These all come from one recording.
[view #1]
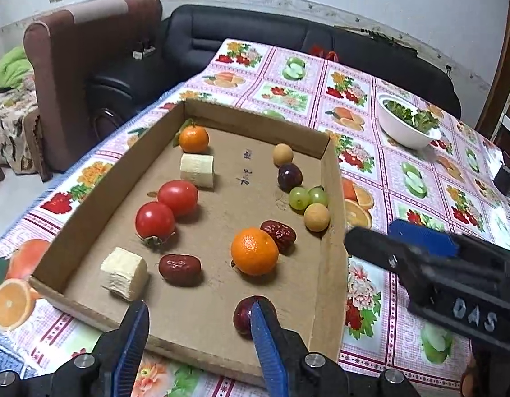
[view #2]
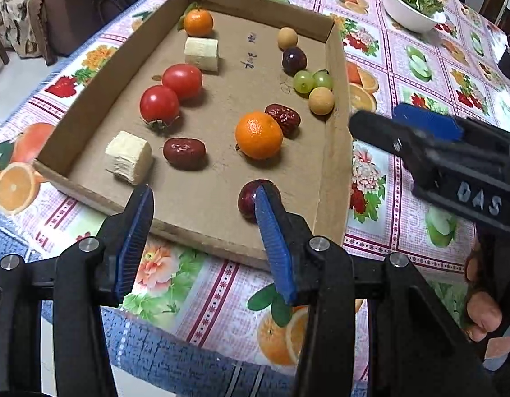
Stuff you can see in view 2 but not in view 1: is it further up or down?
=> down
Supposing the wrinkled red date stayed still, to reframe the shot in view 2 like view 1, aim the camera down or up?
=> up
